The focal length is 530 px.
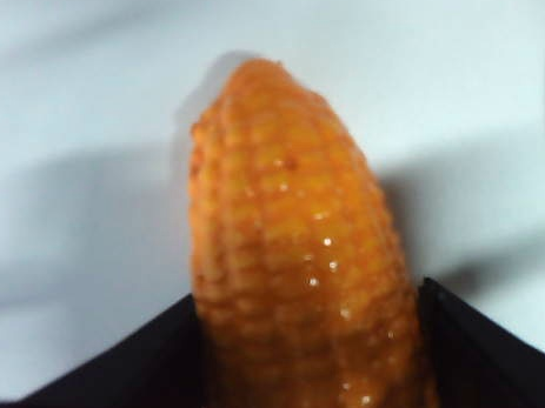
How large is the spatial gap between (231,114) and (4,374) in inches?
3.79

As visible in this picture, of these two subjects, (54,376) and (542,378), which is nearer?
(542,378)

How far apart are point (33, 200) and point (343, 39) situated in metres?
0.091

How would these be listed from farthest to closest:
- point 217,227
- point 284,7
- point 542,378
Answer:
point 284,7
point 217,227
point 542,378

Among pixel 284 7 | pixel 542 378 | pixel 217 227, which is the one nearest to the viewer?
pixel 542 378

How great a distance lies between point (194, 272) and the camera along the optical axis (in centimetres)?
11.2

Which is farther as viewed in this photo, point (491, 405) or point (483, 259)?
point (483, 259)

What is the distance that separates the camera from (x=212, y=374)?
0.353 ft

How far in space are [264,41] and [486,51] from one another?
0.061 metres

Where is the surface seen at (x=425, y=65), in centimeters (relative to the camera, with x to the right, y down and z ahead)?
(4.2, -3.8, 14.2)

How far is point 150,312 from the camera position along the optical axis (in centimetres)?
14.8

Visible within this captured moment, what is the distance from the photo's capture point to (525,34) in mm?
141

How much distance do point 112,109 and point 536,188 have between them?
118 millimetres

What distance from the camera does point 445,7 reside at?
14.0 centimetres

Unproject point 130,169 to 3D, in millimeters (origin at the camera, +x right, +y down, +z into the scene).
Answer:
(-37, -9, 144)

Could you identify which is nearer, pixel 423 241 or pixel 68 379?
pixel 68 379

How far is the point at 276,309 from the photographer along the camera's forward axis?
0.098 m

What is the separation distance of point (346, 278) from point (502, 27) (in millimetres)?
90

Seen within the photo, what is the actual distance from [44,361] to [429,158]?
0.116 meters

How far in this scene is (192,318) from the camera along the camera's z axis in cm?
11.1

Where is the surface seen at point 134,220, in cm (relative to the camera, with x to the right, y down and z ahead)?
(-3.6, 0.4, 14.5)

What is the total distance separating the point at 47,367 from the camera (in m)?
0.149

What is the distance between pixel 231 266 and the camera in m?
0.102
